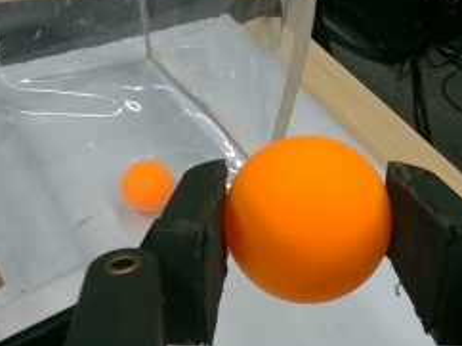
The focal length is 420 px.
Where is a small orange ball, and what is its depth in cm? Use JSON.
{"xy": [147, 182], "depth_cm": 31.4}
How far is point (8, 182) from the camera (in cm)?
33.2
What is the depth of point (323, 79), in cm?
51.6
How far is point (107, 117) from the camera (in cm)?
38.9
